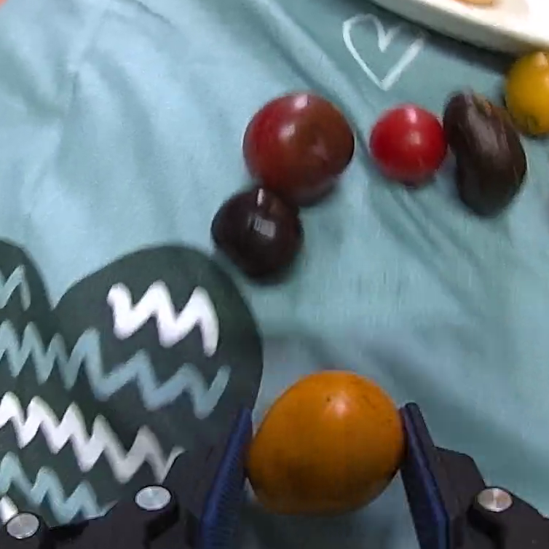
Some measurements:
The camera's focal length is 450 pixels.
Question: The red tomato located at <408, 145> vs the white oval plate, which is nearer the lens? Use a full sentence.
Answer: Out of the red tomato located at <408, 145> and the white oval plate, closest to the camera is the red tomato.

Question: Let's figure out how wide the red tomato located at <408, 145> is. A rough figure will do. Use a full sentence.
Answer: The width of the red tomato located at <408, 145> is 29 mm.

